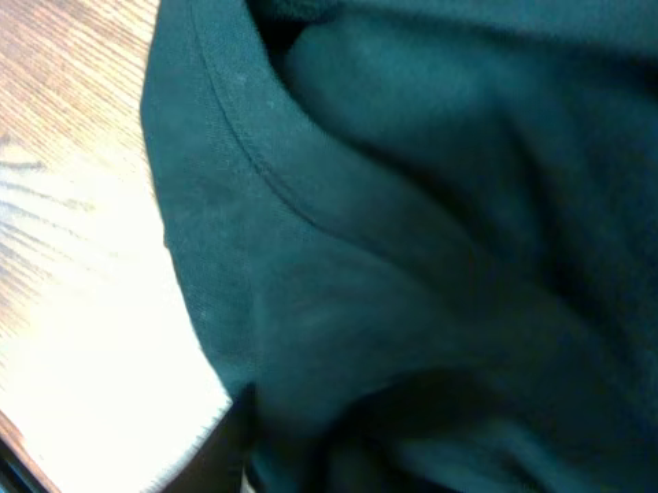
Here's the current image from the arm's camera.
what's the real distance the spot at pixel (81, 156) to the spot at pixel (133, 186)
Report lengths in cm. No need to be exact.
Best guess: 4 cm.

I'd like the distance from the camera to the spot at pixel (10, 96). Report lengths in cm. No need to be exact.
About 24 cm.

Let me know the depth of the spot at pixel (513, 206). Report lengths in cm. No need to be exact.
The depth is 16 cm.

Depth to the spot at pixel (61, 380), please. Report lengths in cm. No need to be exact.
The camera is 27 cm from the spot at pixel (61, 380).

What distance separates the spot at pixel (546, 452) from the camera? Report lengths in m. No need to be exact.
Looks like 0.15 m.

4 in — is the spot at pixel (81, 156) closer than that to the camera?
Nope.

